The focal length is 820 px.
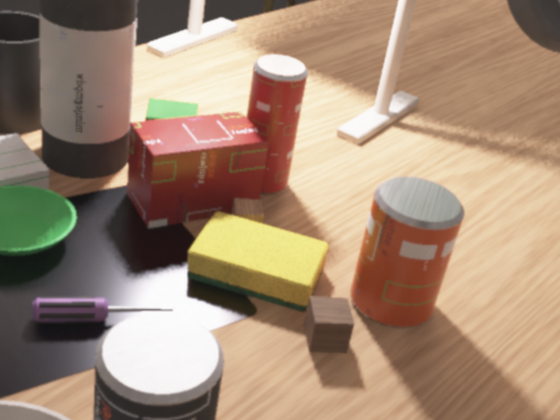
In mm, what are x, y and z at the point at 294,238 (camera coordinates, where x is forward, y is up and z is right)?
(727, -25, 13)

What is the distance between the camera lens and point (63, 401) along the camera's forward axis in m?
0.572

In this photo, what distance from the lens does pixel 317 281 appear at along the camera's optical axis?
2.359 feet

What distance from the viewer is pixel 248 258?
2.268 ft

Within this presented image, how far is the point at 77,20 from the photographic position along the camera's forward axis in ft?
2.357

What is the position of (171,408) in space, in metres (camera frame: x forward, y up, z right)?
(0.448, -0.109, -0.059)

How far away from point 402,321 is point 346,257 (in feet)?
0.340

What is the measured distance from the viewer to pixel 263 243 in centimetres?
71.3

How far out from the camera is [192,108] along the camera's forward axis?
0.873 metres

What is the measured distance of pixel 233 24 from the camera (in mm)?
1181

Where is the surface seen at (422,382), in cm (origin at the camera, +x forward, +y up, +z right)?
(64.0, -13.5, 11.1)

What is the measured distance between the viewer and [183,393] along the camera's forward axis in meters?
0.449

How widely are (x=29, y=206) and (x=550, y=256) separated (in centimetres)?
50.6

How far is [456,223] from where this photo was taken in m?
0.640
